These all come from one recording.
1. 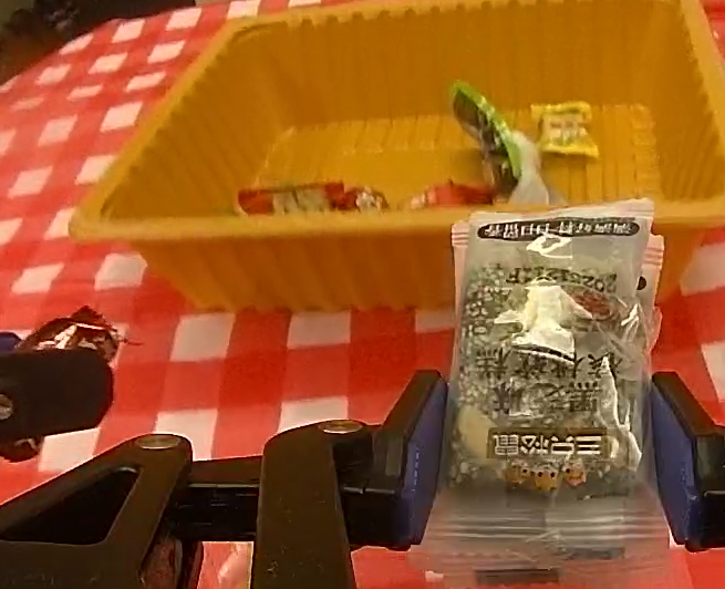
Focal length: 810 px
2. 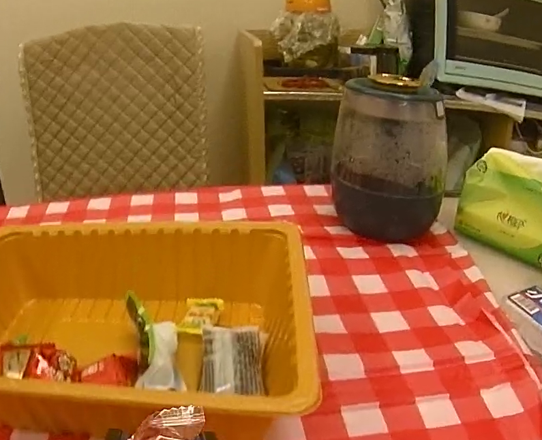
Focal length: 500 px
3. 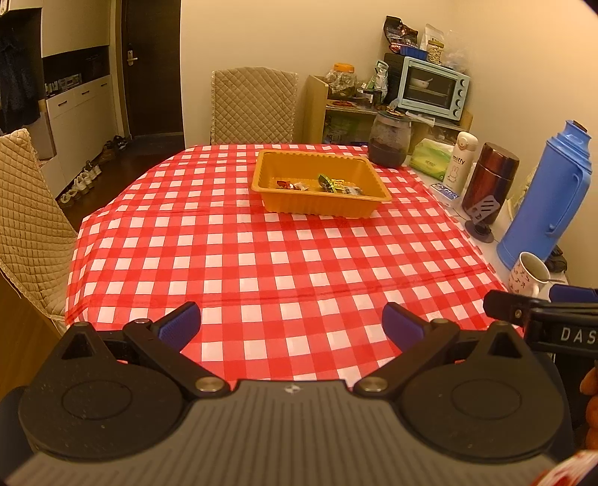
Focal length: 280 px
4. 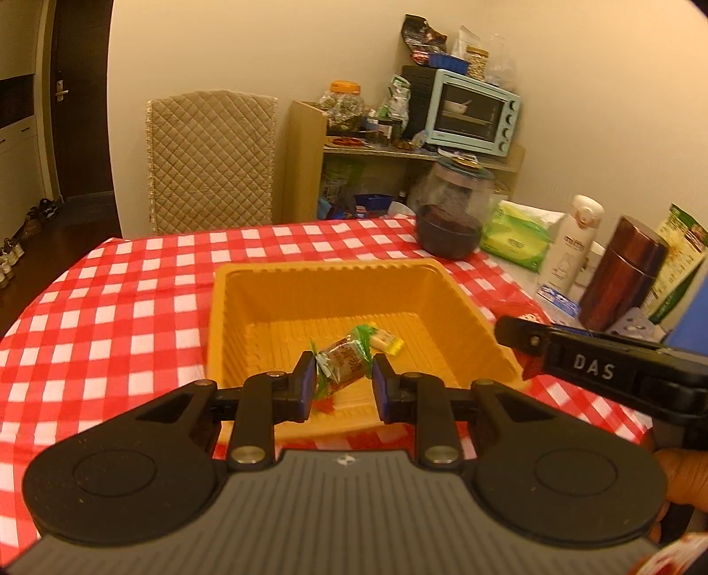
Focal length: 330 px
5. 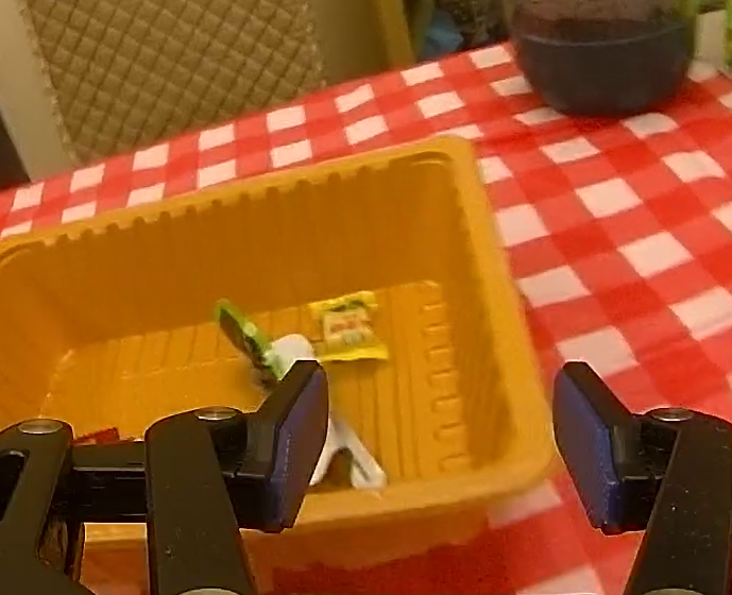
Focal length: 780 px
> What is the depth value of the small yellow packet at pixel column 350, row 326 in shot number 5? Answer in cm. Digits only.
36.9
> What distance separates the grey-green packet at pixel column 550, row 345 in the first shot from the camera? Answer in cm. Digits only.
14.1
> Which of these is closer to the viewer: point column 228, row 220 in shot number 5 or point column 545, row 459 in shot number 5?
point column 545, row 459 in shot number 5
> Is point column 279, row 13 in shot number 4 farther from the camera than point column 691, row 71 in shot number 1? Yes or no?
yes
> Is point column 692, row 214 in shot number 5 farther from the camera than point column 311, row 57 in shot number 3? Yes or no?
no
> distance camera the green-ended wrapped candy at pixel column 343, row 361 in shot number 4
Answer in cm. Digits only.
15.2
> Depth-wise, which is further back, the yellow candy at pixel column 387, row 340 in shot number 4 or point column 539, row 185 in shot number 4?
point column 539, row 185 in shot number 4
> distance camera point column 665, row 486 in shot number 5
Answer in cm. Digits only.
7.9
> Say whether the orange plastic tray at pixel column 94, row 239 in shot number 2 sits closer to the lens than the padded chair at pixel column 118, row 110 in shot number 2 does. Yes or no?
yes
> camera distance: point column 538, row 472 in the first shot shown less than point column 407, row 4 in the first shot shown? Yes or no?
yes
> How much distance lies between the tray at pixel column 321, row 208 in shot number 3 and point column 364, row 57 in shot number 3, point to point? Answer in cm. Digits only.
133.5
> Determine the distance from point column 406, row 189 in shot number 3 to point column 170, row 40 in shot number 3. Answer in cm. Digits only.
301.2
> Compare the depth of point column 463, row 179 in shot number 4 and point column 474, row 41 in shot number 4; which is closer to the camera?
point column 463, row 179 in shot number 4
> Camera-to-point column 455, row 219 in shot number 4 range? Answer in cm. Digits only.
50.8
